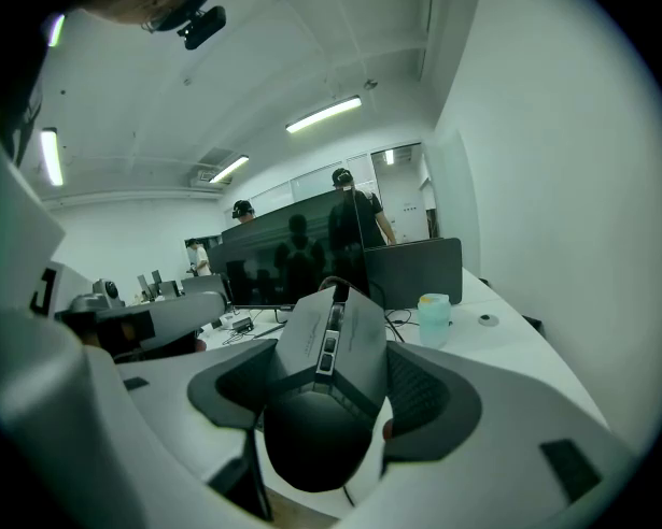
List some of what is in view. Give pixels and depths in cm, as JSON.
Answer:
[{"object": "mouse", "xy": [326, 395], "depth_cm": 7.3}]

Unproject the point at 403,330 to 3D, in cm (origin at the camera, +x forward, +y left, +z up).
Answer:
(46.5, -22.6, -20.9)

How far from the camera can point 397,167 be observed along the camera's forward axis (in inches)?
100.60

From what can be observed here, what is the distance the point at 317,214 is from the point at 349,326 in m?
0.437

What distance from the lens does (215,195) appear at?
372.4 centimetres

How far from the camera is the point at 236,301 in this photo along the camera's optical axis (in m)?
0.682

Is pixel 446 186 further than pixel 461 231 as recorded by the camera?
Yes

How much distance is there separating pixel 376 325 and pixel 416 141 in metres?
3.264

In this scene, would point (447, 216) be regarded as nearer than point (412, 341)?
No

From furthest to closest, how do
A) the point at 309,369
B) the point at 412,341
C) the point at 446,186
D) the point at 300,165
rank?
the point at 300,165, the point at 446,186, the point at 412,341, the point at 309,369

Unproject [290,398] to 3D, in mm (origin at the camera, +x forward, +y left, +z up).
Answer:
(74, 23, -74)

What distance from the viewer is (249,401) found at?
0.067 m

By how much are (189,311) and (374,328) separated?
0.138 m

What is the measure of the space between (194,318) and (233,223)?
4825mm

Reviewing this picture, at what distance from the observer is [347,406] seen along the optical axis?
70mm

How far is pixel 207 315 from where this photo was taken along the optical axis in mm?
108

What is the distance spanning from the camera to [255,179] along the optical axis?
3.383 m

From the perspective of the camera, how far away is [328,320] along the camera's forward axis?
107 mm
